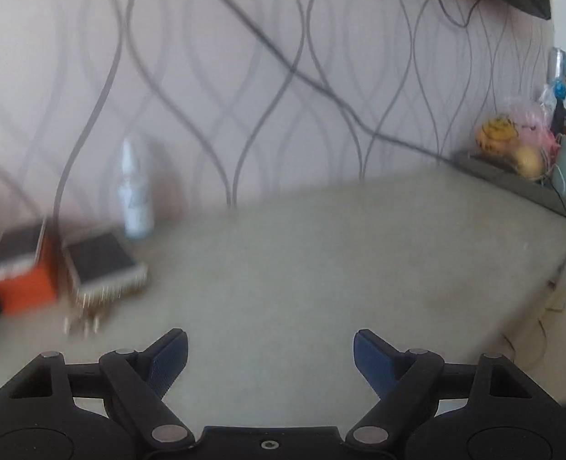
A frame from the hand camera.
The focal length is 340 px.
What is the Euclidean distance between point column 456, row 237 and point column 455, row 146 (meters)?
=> Around 0.421 meters.
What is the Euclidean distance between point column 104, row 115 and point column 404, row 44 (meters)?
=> Around 0.524 meters.
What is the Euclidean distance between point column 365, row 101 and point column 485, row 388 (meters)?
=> Around 0.552 meters.
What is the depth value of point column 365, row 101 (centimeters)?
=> Around 54.7 centimeters.
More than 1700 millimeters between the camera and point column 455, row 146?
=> No.
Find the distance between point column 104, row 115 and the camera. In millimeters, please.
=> Around 354 millimeters.
